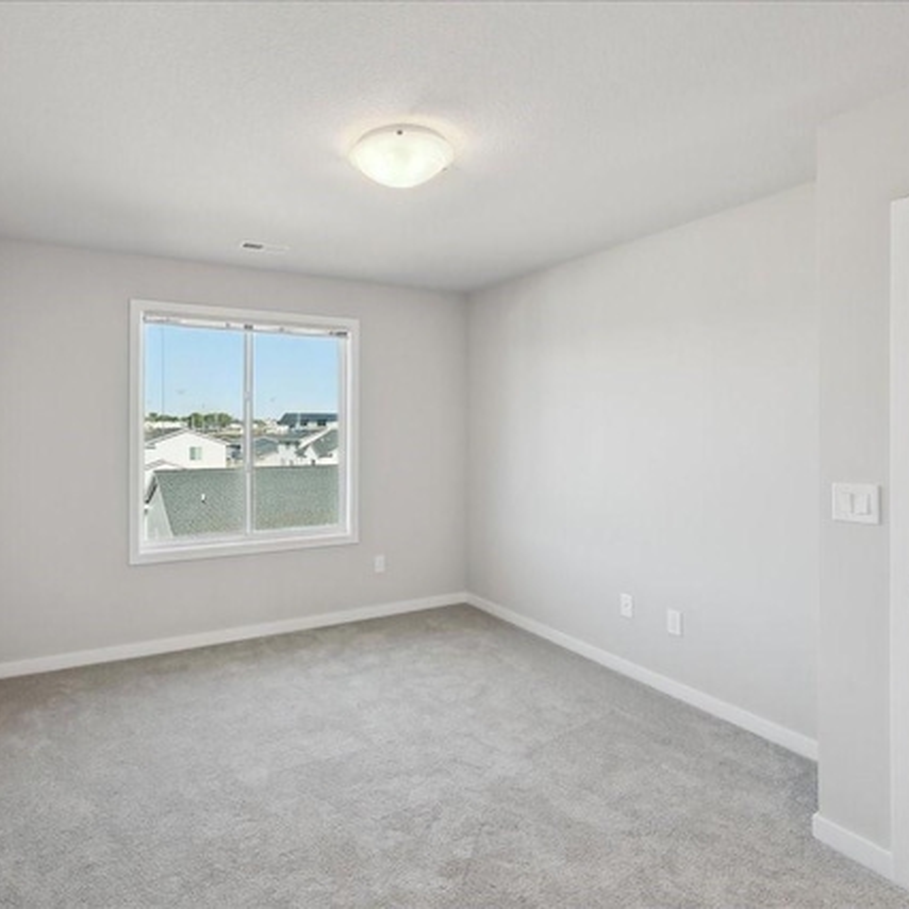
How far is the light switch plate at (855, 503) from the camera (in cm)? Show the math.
Endpoints: (831, 503), (880, 503)
Actual size ~ 16.0 cm
Apparent size = 880 - 831 = 49 px
Focal length ~ 620 px
Depth = focal length * actual size / apparent size = 620 * 16.0 / 49 = 202.4 cm
